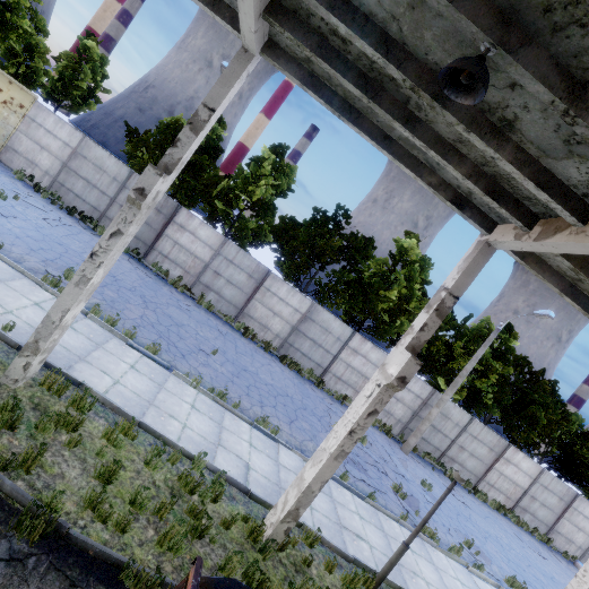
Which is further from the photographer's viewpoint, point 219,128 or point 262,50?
point 219,128

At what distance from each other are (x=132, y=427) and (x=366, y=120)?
7.70 m

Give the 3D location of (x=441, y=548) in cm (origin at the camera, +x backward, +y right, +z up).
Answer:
(-1293, 492, -850)

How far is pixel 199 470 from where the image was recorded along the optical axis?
808 cm

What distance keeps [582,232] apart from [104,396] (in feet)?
30.5

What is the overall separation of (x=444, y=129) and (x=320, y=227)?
1525cm

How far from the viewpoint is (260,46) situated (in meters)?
6.27

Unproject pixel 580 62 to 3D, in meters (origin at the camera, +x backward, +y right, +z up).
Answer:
(-3.52, 2.84, 2.31)

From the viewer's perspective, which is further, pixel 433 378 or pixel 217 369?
pixel 433 378

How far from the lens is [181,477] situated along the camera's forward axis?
24.8 feet

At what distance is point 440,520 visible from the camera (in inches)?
610

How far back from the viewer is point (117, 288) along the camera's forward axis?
13955mm

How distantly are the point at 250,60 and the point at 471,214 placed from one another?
5.17 meters

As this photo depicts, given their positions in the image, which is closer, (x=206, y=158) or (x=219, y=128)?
(x=206, y=158)

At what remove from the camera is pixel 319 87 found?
653cm

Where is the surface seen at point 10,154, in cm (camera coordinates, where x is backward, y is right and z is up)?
(-1808, -1487, 735)

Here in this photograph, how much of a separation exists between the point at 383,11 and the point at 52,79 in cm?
3611

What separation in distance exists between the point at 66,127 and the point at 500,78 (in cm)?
2099

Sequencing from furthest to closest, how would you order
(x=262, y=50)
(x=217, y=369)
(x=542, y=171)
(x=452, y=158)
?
(x=217, y=369)
(x=262, y=50)
(x=452, y=158)
(x=542, y=171)

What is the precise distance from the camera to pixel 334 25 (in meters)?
4.65

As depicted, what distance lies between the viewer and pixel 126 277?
15.7 m

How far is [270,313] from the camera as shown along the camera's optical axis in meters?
20.6

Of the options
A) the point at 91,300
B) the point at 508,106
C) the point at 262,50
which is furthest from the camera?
the point at 91,300
